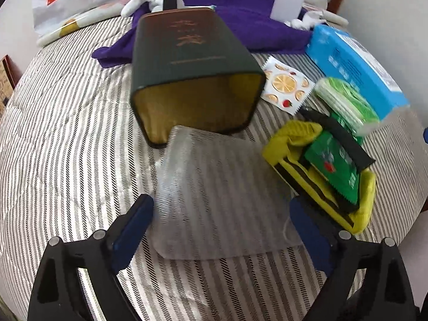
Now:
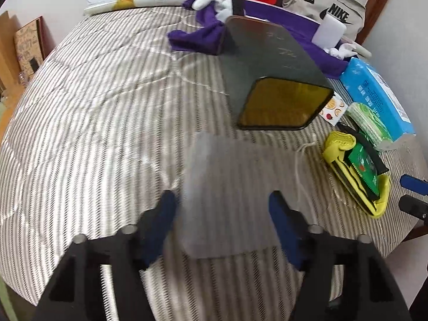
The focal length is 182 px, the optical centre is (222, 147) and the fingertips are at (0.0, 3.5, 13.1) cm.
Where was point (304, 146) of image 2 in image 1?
[250, 148]
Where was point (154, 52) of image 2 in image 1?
[86, 75]
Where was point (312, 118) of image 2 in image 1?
[252, 113]
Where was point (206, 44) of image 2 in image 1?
[125, 55]
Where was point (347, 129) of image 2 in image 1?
[312, 116]
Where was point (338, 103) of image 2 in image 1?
[299, 83]
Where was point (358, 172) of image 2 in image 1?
[322, 174]
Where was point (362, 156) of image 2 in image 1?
[330, 149]
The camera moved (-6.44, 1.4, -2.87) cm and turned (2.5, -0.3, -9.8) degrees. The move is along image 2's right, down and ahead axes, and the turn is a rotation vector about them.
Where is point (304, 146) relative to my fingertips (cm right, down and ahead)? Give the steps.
Same point in image 1: (250, 148)
Lens distortion: too large to triangulate
Depth ≈ 17.0 cm
Right of the camera ≈ 8.3 cm
Down from the camera ≈ -0.1 cm
From the fingertips = (right, down, depth) - fingertips = (8.3, -0.1, 17.0) - (0.0, 3.5, 13.1) = (8.3, -3.6, 3.9) cm
Between the fingers? no
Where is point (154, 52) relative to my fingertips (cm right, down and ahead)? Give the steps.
Same point in image 1: (86, 75)
Lens distortion: too large to triangulate
Depth ≈ 20.2 cm
Right of the camera ≈ -8.9 cm
Down from the camera ≈ -12.4 cm
From the fingertips = (right, down, depth) - fingertips = (-8.9, -12.4, 20.2) - (0.0, 3.5, 13.1) = (-8.9, -15.9, 7.1) cm
Between the fingers? no
